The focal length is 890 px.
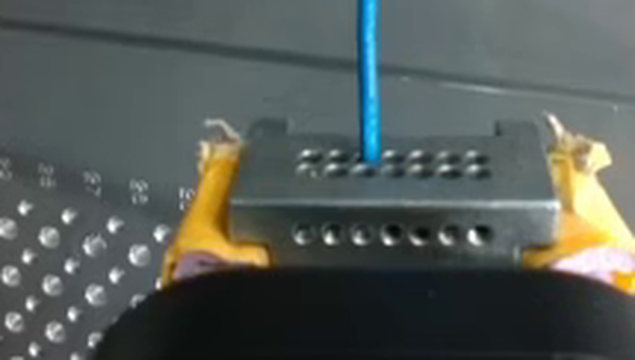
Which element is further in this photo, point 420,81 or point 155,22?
point 155,22

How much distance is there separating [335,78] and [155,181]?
0.292 feet

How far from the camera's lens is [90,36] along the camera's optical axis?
1.130ft

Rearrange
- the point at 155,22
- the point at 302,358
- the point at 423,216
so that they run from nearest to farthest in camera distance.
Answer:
the point at 302,358 < the point at 423,216 < the point at 155,22

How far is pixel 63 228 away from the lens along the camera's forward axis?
14.31 inches

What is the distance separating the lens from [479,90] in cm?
28.5

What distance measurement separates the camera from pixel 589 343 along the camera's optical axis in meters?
0.08

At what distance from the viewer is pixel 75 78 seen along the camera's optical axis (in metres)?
0.35

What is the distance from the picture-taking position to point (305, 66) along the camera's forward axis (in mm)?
309

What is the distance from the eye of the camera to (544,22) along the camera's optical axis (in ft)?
0.89

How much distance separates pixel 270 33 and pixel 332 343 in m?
0.24

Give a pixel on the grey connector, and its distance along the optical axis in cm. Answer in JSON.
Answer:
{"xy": [388, 216], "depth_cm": 12.0}

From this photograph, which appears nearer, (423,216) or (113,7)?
(423,216)

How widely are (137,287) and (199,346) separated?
27.8 centimetres

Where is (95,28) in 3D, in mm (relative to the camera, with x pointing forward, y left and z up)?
(342, 83, 58)

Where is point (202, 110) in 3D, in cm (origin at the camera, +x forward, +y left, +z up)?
(33.2, 4.2, 2.6)

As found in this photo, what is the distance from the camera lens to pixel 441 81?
290 millimetres

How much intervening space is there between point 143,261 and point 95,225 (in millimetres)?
25
